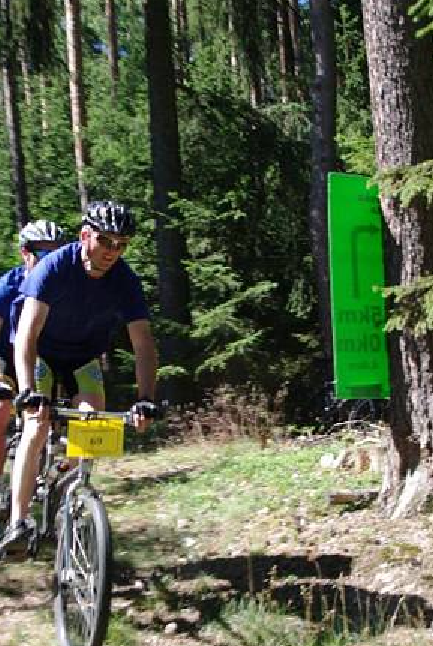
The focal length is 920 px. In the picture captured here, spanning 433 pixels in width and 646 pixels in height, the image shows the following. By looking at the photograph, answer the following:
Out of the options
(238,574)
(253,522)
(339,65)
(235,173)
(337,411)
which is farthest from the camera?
(339,65)

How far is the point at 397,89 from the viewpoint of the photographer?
627cm

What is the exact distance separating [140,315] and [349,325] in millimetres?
1760

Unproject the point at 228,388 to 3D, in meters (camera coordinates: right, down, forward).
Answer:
(0.15, 0.86, 11.97)

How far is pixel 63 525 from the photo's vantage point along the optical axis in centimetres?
457

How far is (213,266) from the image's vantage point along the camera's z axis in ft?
43.3

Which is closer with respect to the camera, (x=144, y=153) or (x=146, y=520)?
(x=146, y=520)

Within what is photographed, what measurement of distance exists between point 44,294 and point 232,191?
10.4m

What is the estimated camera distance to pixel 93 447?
14.6ft

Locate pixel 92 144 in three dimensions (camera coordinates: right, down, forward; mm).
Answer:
(-2369, -3388, 17422)

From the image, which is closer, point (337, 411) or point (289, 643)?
point (289, 643)

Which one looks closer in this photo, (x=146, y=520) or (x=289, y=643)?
(x=289, y=643)

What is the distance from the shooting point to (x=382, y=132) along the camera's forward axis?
626 centimetres

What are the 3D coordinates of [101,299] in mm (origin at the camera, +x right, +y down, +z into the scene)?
(-626, -129, 4938)

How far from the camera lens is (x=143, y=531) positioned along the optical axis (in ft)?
22.3

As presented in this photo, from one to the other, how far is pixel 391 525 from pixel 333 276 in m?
1.66

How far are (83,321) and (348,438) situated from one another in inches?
187

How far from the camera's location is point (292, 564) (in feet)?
18.6

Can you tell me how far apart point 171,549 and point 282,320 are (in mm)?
8328

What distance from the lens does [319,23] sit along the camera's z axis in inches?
529

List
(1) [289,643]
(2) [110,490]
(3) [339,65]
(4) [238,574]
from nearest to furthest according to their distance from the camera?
(1) [289,643] → (4) [238,574] → (2) [110,490] → (3) [339,65]

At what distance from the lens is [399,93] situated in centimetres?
626

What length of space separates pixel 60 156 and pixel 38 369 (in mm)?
15727
